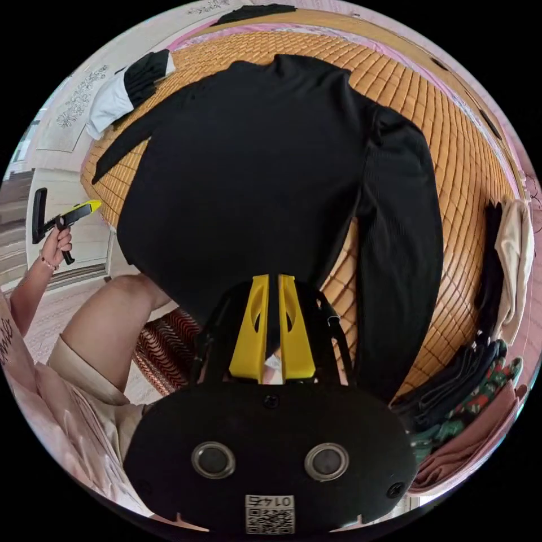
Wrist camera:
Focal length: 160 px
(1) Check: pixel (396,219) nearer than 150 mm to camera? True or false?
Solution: False.
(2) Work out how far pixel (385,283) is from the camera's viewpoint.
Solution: Roughly 227 mm.
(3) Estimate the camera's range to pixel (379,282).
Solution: Roughly 229 mm.
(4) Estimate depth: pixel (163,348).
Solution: Roughly 439 mm.
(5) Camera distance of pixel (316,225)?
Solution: Roughly 237 mm.
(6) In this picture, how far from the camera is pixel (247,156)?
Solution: Roughly 233 mm.
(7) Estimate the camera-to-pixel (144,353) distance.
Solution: Roughly 437 mm.
